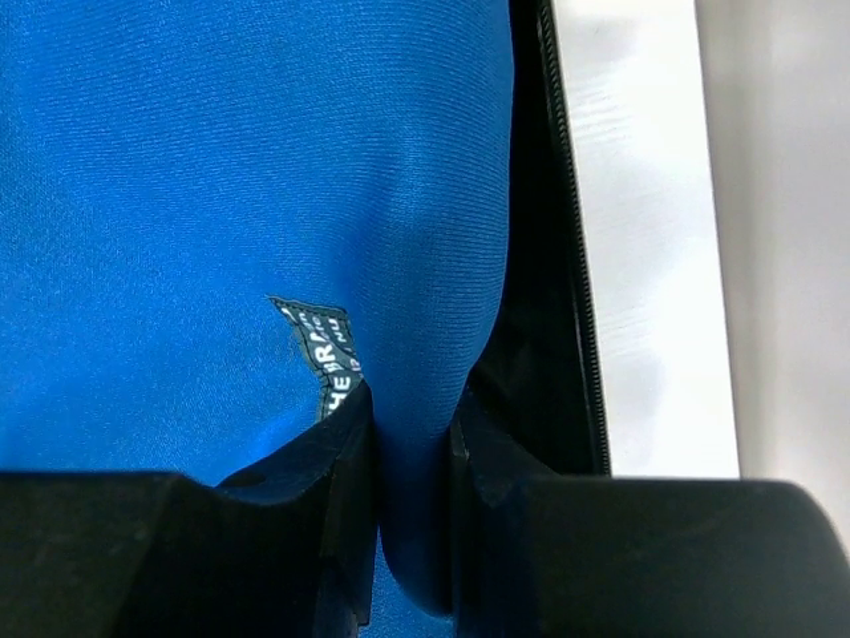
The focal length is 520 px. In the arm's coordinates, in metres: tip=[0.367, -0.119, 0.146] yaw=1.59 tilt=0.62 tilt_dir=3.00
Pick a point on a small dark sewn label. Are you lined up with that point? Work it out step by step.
Small dark sewn label: at (324, 355)
Spot straight below the gripper: (416, 382)
Error right in the image ≈ -0.027 m
Error up in the image ≈ 0.003 m
Image right, in the arm's axes = (cos(yaw), sin(yaw)) = (cos(1.59), sin(1.59)) = (-0.019, 1.000)
Image up, in the arm's axes = (-sin(yaw), cos(yaw)) = (-1.000, -0.019)
Move = error right × image right + error up × image up = -0.027 × (-0.019, 1.000) + 0.003 × (-1.000, -0.019) = (-0.002, -0.027) m
Goal = tip + move = (0.367, -0.119) + (-0.002, -0.027) = (0.365, -0.146) m
Distance to move = √((-0.002)² + (-0.027)²) = 0.027 m
Lined up (within 0.02 m)? 0.027 ≥ 0.02, so no
